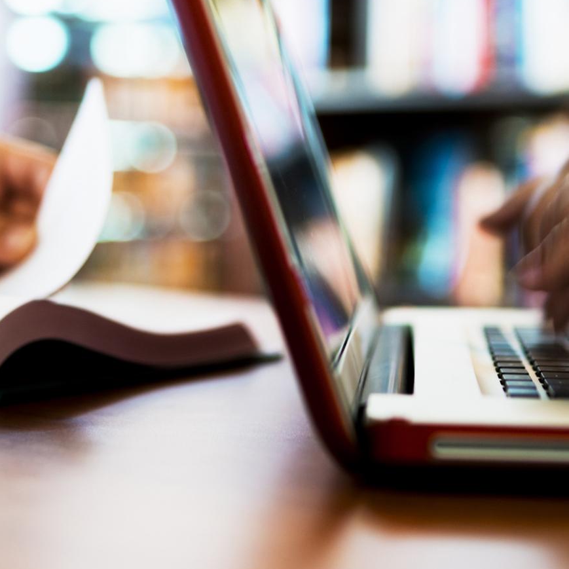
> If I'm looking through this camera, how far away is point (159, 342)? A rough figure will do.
32 in
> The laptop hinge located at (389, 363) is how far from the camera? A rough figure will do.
28 in
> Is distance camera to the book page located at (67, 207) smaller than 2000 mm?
yes
